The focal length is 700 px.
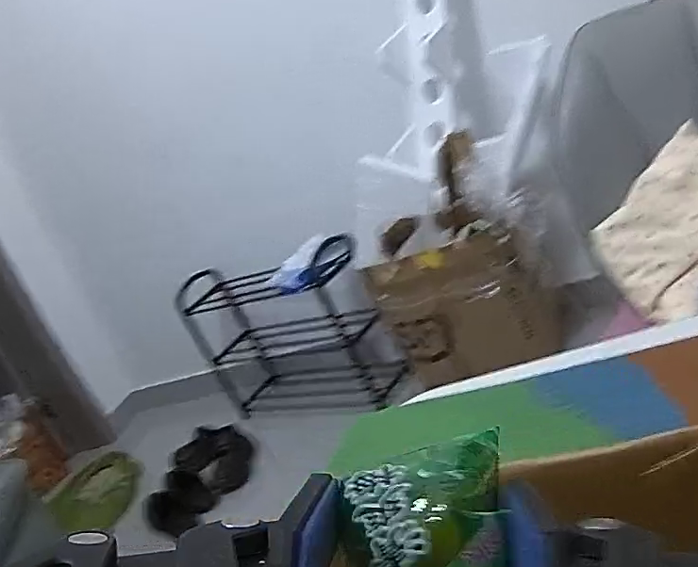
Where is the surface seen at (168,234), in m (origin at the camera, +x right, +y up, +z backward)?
(-0.635, 0.176, -2.425)

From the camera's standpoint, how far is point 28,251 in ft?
8.552

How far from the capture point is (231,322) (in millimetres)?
2503

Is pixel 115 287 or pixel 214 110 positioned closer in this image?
pixel 214 110

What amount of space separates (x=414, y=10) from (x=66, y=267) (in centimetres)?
172.3

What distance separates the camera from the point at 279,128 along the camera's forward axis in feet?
6.884

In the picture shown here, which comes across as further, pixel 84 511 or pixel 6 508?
pixel 84 511

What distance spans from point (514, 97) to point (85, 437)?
215.1 cm

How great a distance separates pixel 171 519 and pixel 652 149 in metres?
1.647

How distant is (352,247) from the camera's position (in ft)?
6.507

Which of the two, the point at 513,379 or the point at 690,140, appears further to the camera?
the point at 690,140

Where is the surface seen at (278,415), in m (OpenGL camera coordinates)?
(-0.236, -0.434, -2.304)

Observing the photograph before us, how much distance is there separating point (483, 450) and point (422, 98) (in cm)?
174.8

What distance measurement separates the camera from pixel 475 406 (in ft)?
1.608

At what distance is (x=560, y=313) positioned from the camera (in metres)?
1.901

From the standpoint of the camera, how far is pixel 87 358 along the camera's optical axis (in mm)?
2754

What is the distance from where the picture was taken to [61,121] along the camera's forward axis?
2.367m

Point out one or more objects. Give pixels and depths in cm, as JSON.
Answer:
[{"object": "box", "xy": [639, 484], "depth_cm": 22.7}]
